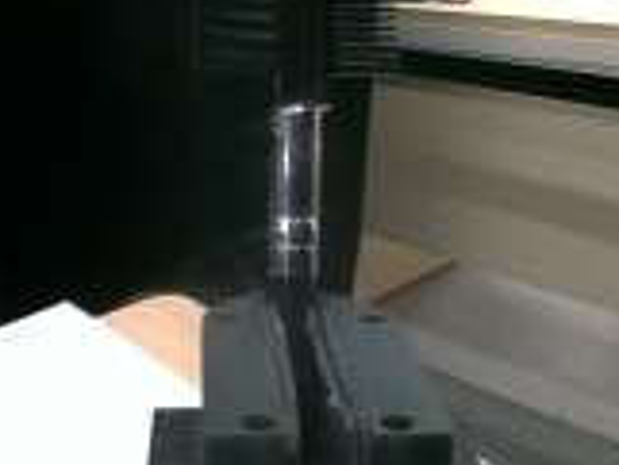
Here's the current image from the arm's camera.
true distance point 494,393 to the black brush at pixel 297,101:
173.0 centimeters
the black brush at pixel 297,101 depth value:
9.8 centimeters
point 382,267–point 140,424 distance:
155.1 centimeters
